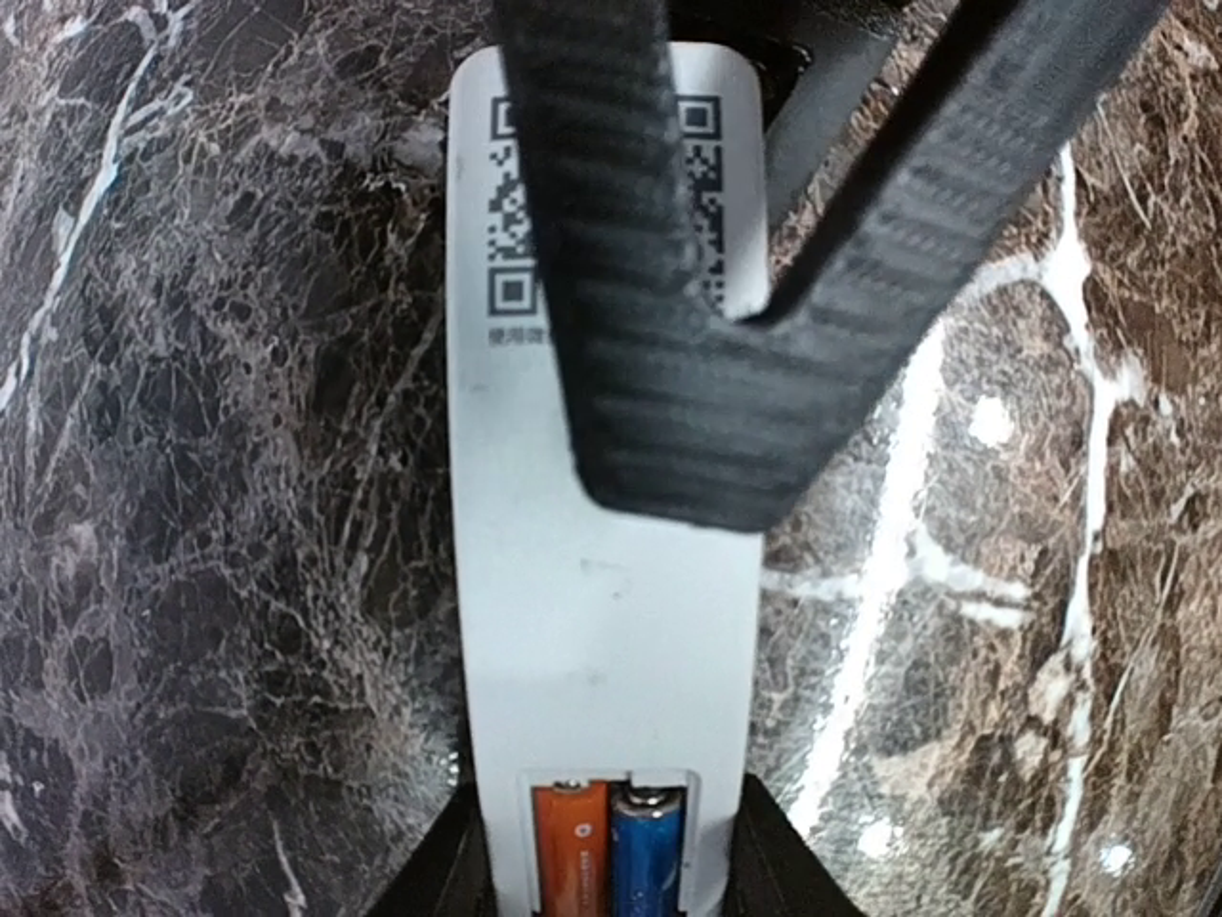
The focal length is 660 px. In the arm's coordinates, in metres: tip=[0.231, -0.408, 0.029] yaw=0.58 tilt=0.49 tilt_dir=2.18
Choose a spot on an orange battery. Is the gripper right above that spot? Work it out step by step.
Orange battery: pixel (569, 810)
Where the gripper would land: (610, 808)
Offset right in the picture ≈ -0.006 m
Offset up in the picture ≈ 0.007 m
Picture right, in the arm's axes = (cos(yaw), sin(yaw)) = (cos(0.58), sin(0.58)) = (0.836, 0.548)
Picture up, in the arm's axes = (-sin(yaw), cos(yaw)) = (-0.548, 0.836)
Move = offset right * picture right + offset up * picture up = -0.006 * (0.836, 0.548) + 0.007 * (-0.548, 0.836) = (-0.009, 0.003) m
New position = tip + move = (0.231, -0.408) + (-0.009, 0.003) = (0.222, -0.405) m
Length of the move = sqrt((-0.009)^2 + 0.003^2) = 0.009 m
Lined up (within 0.02 m)? 0.009 < 0.02, so yes
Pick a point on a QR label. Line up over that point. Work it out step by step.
QR label: pixel (516, 295)
Where the gripper would land: (610, 808)
Offset right in the picture ≈ -0.009 m
Offset up in the picture ≈ 0.070 m
Picture right, in the arm's axes = (cos(yaw), sin(yaw)) = (cos(0.58), sin(0.58)) = (0.836, 0.548)
Picture up, in the arm's axes = (-sin(yaw), cos(yaw)) = (-0.548, 0.836)
Move = offset right * picture right + offset up * picture up = -0.009 * (0.836, 0.548) + 0.070 * (-0.548, 0.836) = (-0.046, 0.054) m
New position = tip + move = (0.231, -0.408) + (-0.046, 0.054) = (0.185, -0.354) m
Length of the move = sqrt((-0.046)^2 + 0.054^2) = 0.071 m
Already lined up (within 0.02 m)? 0.071 >= 0.02, so no
